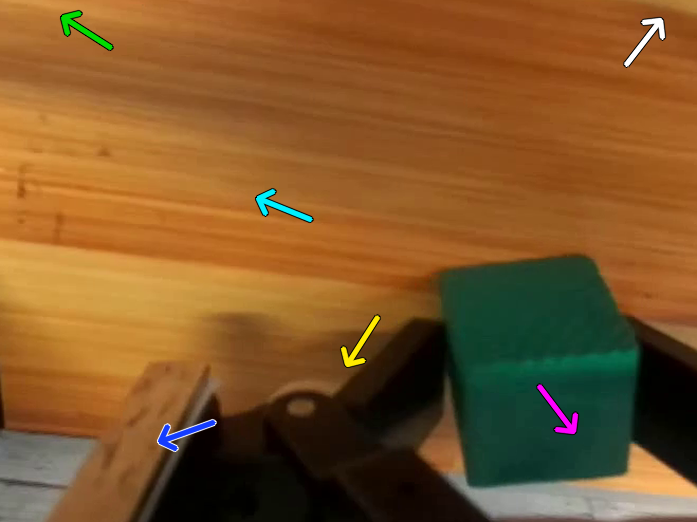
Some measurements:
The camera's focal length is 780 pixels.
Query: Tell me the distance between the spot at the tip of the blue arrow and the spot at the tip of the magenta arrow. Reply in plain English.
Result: Looks like 7.3 centimeters.
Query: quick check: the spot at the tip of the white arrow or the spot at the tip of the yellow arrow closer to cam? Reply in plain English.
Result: Closer: the spot at the tip of the white arrow
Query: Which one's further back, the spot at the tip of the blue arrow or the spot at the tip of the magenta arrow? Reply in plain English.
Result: The spot at the tip of the magenta arrow is further away.
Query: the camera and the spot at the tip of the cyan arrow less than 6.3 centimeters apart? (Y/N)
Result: N
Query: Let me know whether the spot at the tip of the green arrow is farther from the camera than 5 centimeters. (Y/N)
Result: Y
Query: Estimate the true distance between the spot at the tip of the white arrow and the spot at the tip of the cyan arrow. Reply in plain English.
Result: roughly 7.6 centimeters
